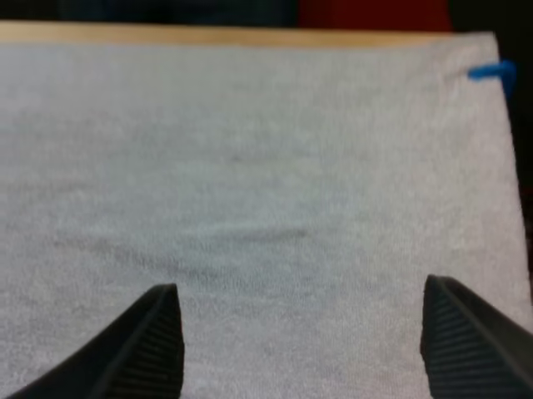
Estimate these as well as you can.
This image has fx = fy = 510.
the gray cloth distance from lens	51.7 cm
